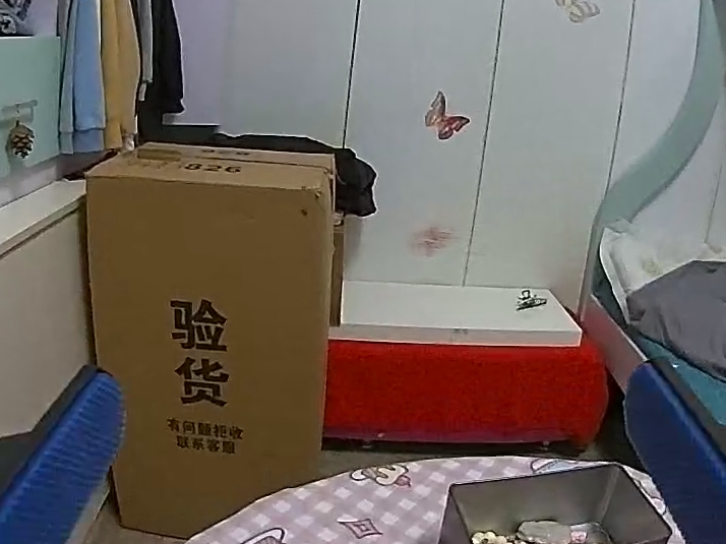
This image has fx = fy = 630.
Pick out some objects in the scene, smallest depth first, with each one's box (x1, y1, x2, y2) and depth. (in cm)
brown cardboard box: [87, 155, 332, 538], 104.8 cm
dark clothes pile: [163, 128, 376, 217], 148.2 cm
red fabric box: [324, 337, 608, 445], 149.8 cm

